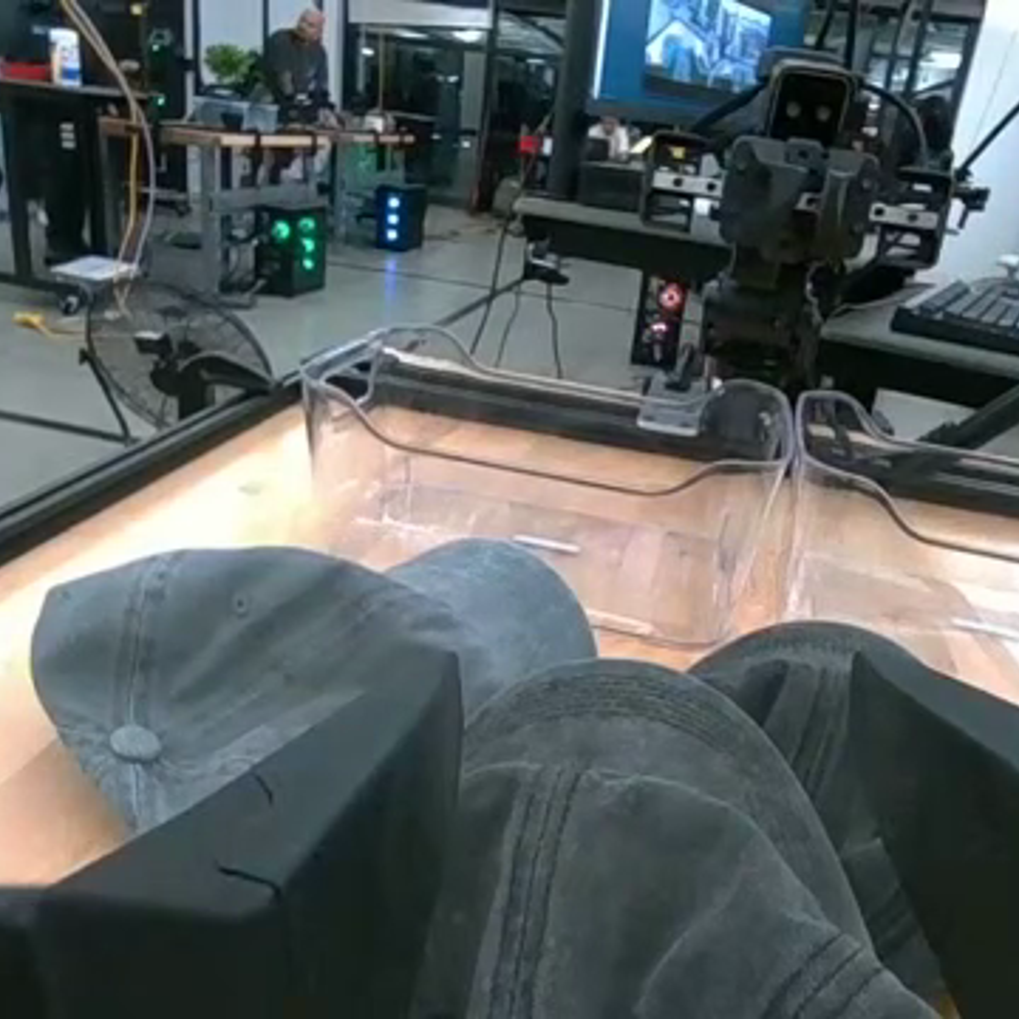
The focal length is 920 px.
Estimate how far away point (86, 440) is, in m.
2.838
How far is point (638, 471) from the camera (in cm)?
71.6
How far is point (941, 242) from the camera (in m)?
0.555
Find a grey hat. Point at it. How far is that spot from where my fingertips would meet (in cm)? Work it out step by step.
Where the fingertips would meet: at (647, 679), depth: about 11.0 cm
Grey hat: at (205, 649), depth: about 32.2 cm
Forward = object depth - fingertip depth = 32.2 - 11.0 = 21.2 cm
Right of the fingertips: about -13.6 cm
Down from the fingertips: about 2.7 cm
Total distance = sqrt(forward^2 + right^2 + down^2) = sqrt(21.2^2 + (-13.6)^2 + 2.7^2) = 25.3 cm
